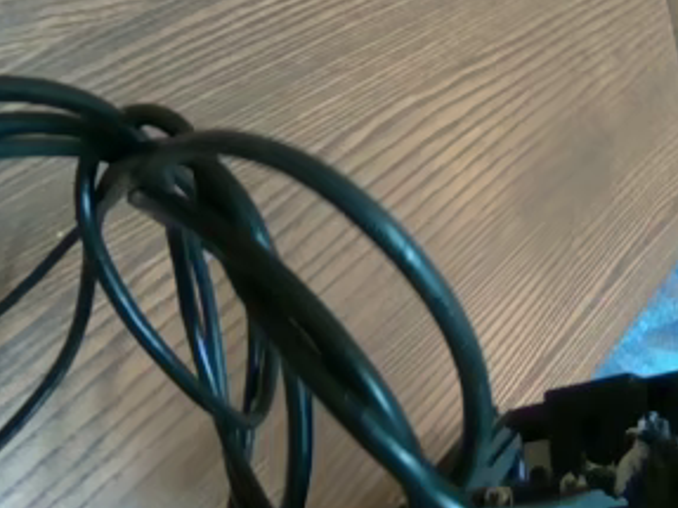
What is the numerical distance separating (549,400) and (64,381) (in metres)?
0.179

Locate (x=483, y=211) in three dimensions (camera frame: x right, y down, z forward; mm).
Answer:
(90, -28, 495)

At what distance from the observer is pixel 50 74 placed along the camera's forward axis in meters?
0.283

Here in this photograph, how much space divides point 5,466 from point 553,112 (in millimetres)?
431

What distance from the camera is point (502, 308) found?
0.512m

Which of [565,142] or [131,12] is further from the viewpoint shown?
[565,142]

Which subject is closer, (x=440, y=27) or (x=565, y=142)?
(x=440, y=27)

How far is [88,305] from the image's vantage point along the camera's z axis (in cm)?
29.8

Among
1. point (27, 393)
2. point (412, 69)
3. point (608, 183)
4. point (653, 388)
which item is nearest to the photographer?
point (653, 388)

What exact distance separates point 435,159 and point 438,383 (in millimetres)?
131

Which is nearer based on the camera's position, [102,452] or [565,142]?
[102,452]

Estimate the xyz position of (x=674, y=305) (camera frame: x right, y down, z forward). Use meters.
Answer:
(0.361, 0.055, 0.871)

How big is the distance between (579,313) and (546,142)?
0.130 metres

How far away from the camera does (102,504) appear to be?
1.007 ft

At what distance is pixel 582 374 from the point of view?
0.588 metres

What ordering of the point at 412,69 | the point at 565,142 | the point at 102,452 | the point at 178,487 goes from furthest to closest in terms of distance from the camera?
1. the point at 565,142
2. the point at 412,69
3. the point at 178,487
4. the point at 102,452

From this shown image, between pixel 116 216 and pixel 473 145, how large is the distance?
0.255 meters

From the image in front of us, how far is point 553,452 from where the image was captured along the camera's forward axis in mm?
216

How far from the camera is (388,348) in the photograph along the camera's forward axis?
0.430 m

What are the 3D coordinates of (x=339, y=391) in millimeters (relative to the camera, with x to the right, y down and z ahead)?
(0, 20, 117)

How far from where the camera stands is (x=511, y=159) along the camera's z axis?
1.696ft

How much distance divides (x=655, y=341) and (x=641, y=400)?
2.542 feet

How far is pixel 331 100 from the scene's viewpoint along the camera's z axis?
0.394 meters
